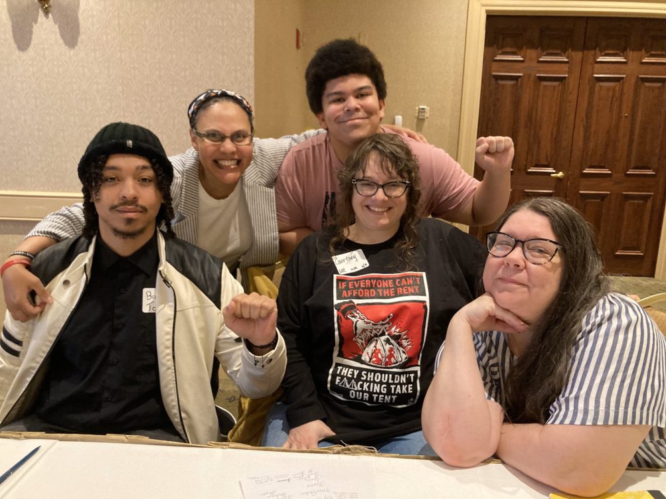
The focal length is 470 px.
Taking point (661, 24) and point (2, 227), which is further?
point (661, 24)

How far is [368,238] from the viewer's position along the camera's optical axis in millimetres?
1557

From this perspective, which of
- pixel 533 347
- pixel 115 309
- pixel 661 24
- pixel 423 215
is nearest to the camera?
pixel 533 347

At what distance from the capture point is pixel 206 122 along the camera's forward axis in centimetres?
163

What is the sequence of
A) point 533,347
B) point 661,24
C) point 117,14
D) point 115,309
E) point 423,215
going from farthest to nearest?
point 661,24
point 117,14
point 423,215
point 115,309
point 533,347

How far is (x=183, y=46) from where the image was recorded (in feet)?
8.27

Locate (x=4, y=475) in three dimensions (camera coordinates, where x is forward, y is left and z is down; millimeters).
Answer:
(875, 611, 421)

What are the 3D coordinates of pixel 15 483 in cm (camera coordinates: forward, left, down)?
(87, 58, 43)

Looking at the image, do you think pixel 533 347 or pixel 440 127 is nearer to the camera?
pixel 533 347

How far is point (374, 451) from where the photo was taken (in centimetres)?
100

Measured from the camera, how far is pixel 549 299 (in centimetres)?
102

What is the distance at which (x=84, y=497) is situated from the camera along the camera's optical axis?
85cm

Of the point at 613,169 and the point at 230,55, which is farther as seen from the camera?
the point at 613,169

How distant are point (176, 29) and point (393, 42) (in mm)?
2519

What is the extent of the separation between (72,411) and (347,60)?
5.04 ft

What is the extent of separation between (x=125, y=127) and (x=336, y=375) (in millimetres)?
982

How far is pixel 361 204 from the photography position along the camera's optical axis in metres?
1.51

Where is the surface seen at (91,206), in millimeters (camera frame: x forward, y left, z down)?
(1481, 758, -137)

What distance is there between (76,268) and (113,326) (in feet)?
0.69

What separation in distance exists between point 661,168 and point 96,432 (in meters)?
5.36

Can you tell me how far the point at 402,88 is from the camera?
14.8 ft

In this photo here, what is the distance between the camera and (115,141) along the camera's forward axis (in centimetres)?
137

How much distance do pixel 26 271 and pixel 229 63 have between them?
1.60 metres
